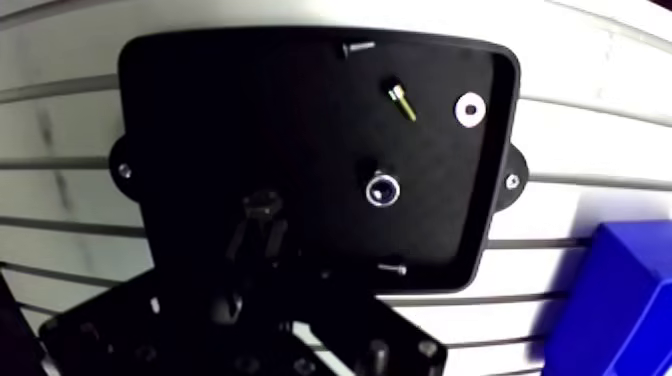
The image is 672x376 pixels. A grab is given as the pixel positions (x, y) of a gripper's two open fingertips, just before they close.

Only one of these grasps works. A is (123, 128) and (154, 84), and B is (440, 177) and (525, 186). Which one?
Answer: B

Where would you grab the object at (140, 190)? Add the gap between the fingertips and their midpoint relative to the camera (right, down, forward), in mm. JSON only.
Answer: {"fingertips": [[464, 154], [516, 156]], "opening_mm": 32, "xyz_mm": [87, -24, 196]}

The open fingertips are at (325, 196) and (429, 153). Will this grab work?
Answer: Yes

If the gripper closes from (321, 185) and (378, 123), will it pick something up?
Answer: No

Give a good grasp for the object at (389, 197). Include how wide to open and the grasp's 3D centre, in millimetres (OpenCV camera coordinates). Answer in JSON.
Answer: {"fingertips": [[343, 192], [416, 172]], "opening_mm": 40, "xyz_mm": [26, -9, 204]}

